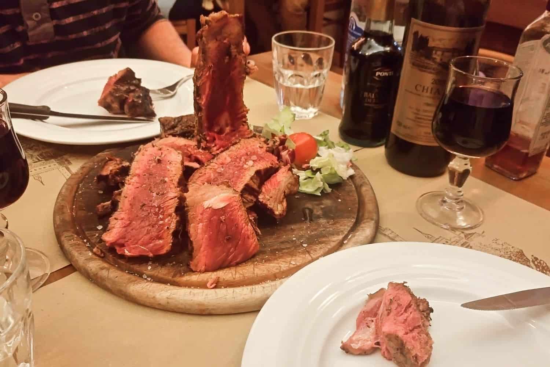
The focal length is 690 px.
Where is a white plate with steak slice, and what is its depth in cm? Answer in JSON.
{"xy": [87, 95], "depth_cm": 88.4}
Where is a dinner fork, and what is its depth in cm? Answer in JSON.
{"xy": [170, 88], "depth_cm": 90.6}
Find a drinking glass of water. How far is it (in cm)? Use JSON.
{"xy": [301, 69], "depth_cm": 90.7}
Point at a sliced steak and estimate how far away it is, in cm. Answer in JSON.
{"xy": [220, 81], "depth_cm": 73.8}
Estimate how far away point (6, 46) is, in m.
0.956
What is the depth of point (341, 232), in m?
0.673
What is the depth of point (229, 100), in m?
0.747
